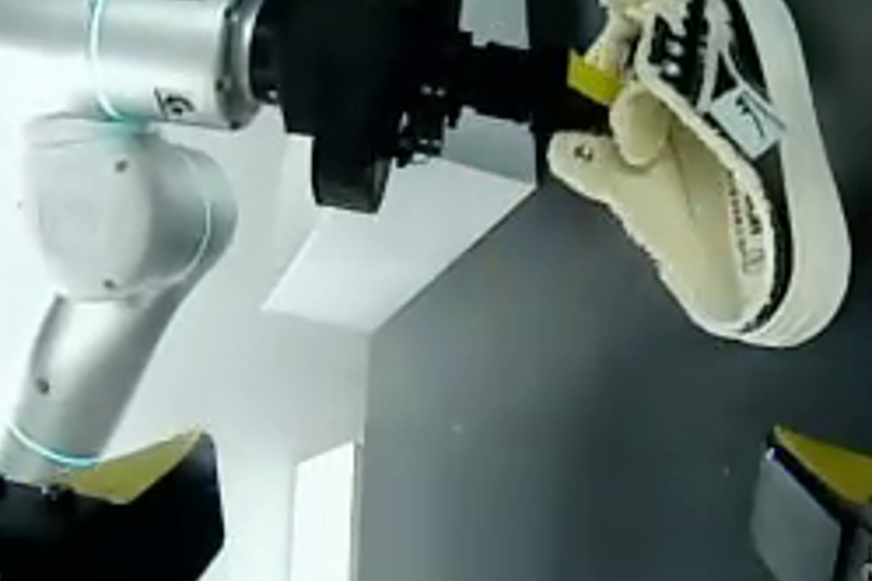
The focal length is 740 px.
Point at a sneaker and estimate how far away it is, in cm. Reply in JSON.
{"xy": [712, 92], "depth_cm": 33.7}
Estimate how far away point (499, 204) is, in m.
0.632
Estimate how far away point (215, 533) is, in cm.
10.8
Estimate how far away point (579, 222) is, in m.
0.538
